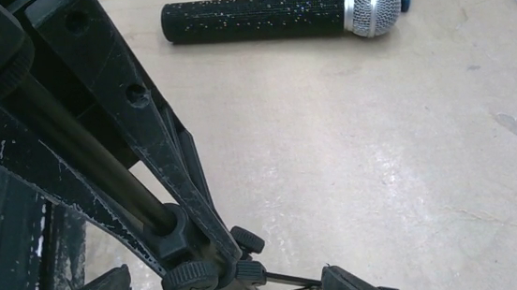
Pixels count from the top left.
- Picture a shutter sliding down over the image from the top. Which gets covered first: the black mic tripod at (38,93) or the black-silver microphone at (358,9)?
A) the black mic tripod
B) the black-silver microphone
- B
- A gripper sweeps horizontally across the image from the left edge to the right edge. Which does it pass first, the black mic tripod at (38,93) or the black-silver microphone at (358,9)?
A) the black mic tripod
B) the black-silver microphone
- A
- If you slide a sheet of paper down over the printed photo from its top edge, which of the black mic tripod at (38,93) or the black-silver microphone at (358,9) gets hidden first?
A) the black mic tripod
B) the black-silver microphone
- B
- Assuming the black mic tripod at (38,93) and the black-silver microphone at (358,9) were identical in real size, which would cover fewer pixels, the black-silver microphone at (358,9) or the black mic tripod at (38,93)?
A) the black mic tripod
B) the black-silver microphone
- B
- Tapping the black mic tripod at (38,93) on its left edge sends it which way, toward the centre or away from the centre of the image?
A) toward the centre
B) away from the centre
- A
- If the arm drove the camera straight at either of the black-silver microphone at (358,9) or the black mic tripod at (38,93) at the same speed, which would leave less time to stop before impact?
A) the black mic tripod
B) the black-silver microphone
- A
